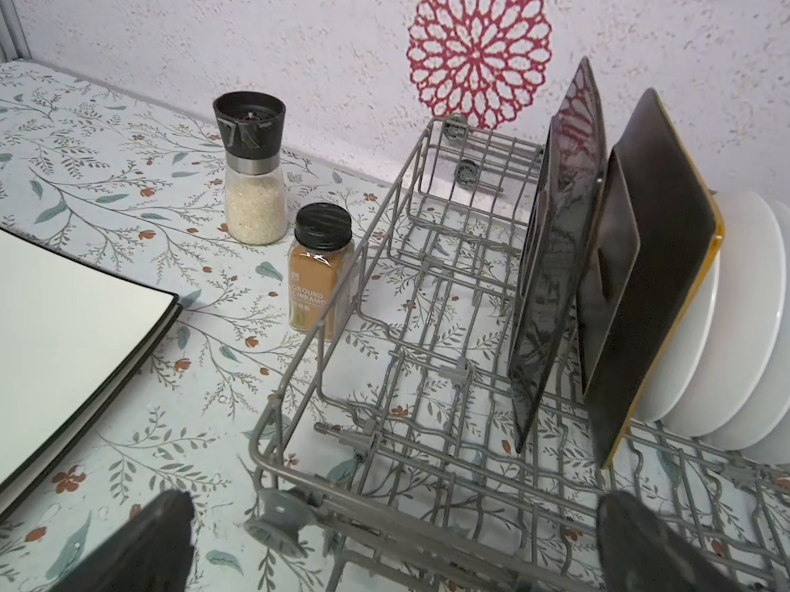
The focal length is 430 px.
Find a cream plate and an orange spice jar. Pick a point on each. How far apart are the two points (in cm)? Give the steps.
Cream plate: pixel (746, 321), depth ~ 26.4 cm
Orange spice jar: pixel (320, 255), depth ~ 31.6 cm
Difference across the image ~ 27.7 cm
Depth difference = 31.6 - 26.4 = 5.2 cm
Straight-line distance = sqrt(difference across the image**2 + depth difference**2) = sqrt(27.7**2 + 5.2**2) = 28.2 cm
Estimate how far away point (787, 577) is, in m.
0.288
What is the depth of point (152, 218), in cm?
44.9
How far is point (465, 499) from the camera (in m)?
0.292
